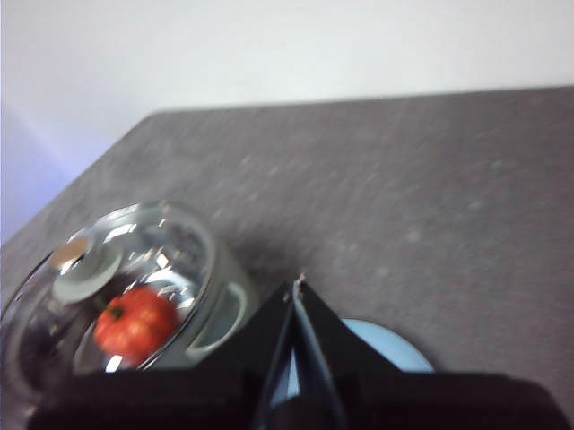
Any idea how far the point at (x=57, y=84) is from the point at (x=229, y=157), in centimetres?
70.5
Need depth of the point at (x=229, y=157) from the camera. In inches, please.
30.8
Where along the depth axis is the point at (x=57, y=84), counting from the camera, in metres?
1.150
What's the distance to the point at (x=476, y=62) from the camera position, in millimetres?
654
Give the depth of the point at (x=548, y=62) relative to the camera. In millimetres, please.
610
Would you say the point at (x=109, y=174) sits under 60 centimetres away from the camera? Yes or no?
no
